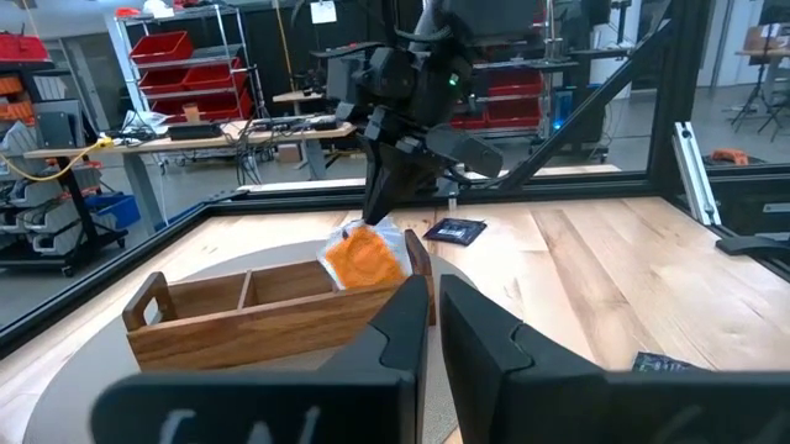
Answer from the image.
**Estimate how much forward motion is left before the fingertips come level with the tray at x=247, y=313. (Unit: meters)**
0.17m.

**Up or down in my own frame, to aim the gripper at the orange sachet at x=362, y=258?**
Move the gripper down.

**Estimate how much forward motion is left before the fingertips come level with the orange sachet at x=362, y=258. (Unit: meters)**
0.23m.

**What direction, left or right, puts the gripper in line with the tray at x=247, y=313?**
Left.

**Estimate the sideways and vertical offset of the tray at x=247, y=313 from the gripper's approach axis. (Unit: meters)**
It's 0.13m to the left and 0.12m down in the gripper's frame.

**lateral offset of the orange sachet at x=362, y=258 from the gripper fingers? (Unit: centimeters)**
Something like 4cm to the left.

